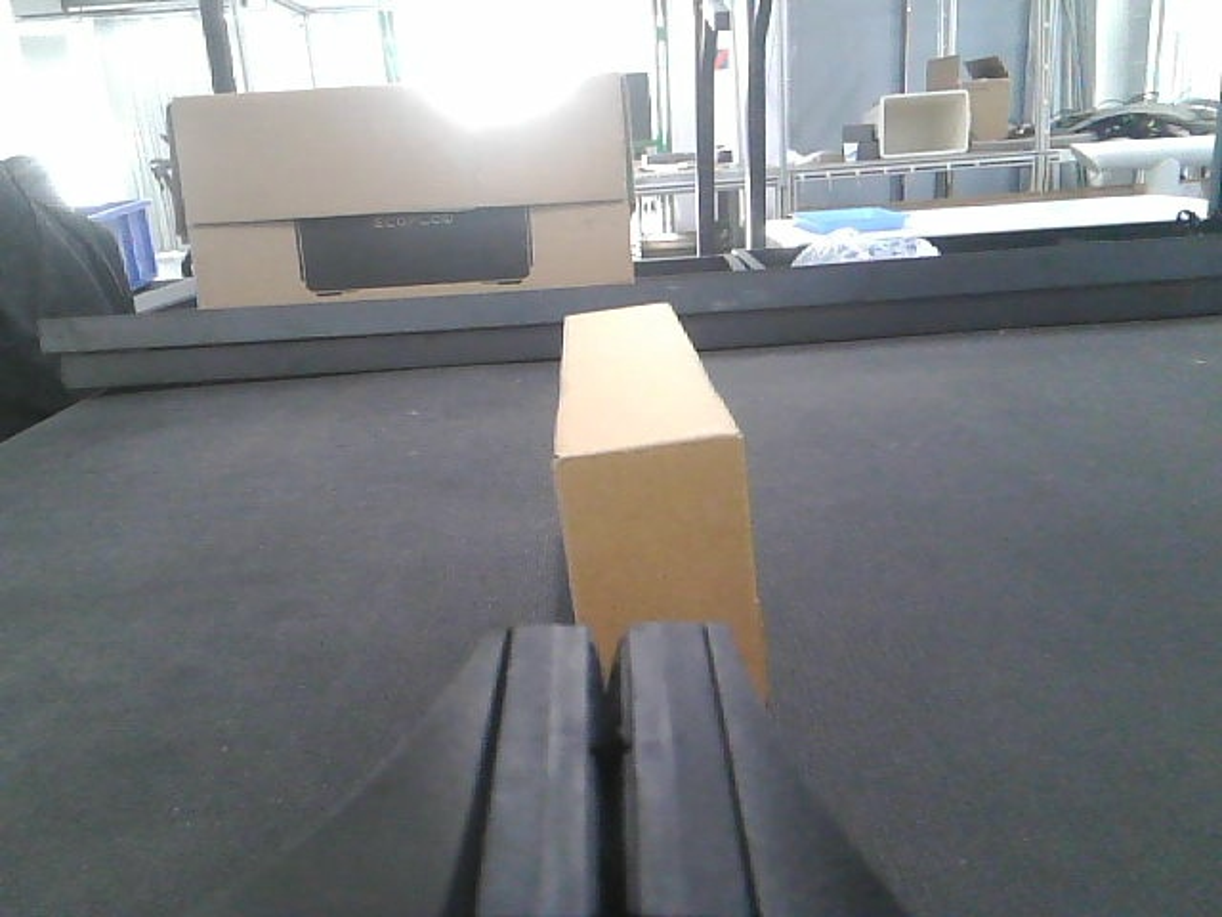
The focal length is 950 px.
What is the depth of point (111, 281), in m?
1.286
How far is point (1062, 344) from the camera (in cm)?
91.8
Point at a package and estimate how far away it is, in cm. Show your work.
Location: (652, 449)
Edges: (562, 515), (746, 495)
Size in the image = √((746 − 562)² + (515 − 495)²) = 185 px
Real size ≈ 5.3 cm
Distance = focal length × real size / size in the image = 950 × 5.3 / 185 = 27.2 cm
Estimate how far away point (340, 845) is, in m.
0.073
